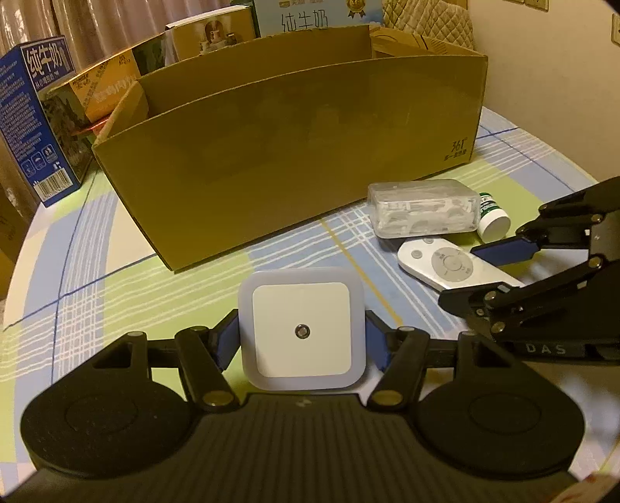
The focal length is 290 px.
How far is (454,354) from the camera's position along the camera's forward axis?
0.277 ft

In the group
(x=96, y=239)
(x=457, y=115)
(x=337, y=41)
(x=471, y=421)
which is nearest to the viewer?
(x=471, y=421)

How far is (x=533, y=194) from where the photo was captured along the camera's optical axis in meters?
0.241

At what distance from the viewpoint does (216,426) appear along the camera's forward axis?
0.050 metres

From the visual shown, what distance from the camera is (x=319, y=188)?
228 mm

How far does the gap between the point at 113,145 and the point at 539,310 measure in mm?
240

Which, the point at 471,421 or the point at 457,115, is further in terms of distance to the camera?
the point at 457,115

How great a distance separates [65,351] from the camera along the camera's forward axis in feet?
0.599

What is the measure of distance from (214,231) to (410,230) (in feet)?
0.485

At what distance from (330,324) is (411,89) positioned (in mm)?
181

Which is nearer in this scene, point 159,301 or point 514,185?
point 159,301

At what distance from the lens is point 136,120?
224 millimetres

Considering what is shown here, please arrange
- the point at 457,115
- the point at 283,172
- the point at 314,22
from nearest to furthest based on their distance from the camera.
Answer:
the point at 283,172 < the point at 457,115 < the point at 314,22

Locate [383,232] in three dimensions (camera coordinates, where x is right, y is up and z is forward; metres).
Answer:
(0.057, 0.009, 0.202)

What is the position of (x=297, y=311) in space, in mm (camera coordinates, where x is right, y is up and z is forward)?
(-3, -32, 137)

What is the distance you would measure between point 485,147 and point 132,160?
1.259 feet

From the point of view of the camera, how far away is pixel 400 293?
19.3 cm

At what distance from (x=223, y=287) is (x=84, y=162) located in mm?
430

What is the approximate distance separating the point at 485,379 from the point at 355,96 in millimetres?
183

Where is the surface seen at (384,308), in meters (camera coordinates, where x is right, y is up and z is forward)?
(0.055, -0.043, 0.187)

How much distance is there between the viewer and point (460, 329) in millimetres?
165

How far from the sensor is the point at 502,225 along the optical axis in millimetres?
194

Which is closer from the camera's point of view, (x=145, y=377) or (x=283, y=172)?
(x=145, y=377)
